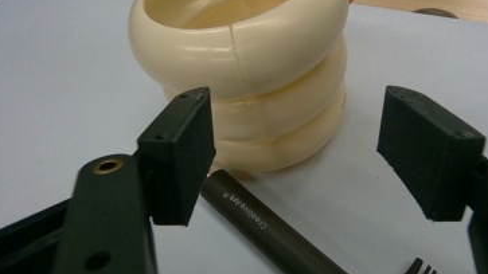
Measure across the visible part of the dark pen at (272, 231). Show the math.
True size ≈ 1.8 cm
Endpoints: (258, 248), (283, 219)
Size in the image = √((283 - 258)² + (248 - 219)²) = 38 px
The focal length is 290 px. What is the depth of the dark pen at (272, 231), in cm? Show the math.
Distance from the camera = focal length · true size / size in the image = 290 · 1.8 / 38 = 13.7 cm
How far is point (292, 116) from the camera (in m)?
0.140
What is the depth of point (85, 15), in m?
0.343
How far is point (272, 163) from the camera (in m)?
0.164
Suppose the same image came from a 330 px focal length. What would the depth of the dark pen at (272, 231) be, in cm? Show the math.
Distance from the camera = focal length · true size / size in the image = 330 · 1.8 / 38 = 15.6 cm
